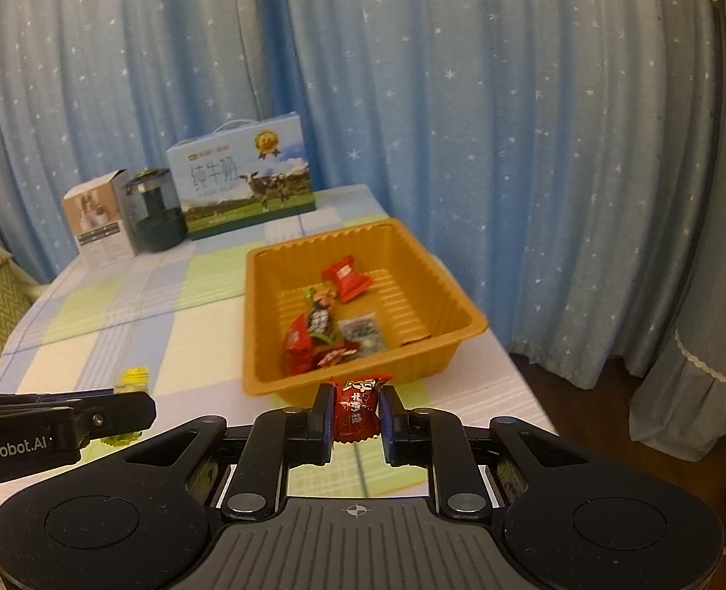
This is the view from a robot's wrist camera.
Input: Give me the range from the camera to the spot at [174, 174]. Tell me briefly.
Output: The spot at [174, 174] sits 65.7 cm from the camera.
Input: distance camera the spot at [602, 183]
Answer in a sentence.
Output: The picture puts the spot at [602, 183] at a depth of 84.4 cm.
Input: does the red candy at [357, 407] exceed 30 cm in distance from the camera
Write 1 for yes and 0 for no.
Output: 0
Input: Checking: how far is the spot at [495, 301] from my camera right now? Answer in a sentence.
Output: The camera is separated from the spot at [495, 301] by 113.7 cm.
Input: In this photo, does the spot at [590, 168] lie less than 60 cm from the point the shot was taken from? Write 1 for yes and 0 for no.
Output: 0
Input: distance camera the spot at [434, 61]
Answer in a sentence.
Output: From the viewpoint of this photo, the spot at [434, 61] is 74.8 cm away.
